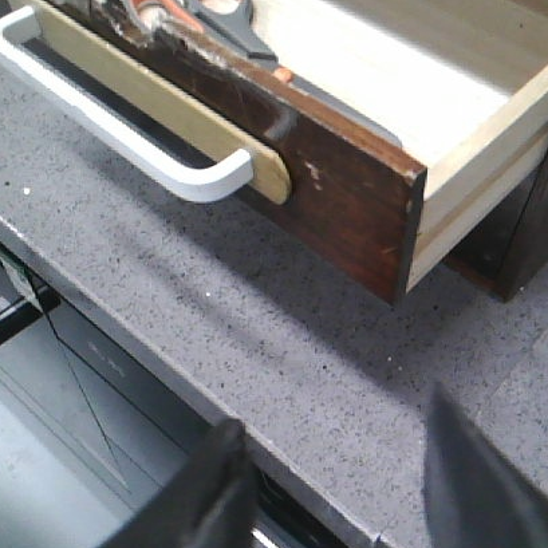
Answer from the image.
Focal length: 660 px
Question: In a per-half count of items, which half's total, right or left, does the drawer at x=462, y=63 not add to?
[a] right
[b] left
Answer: b

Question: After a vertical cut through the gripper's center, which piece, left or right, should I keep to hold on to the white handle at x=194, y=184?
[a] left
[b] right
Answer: a

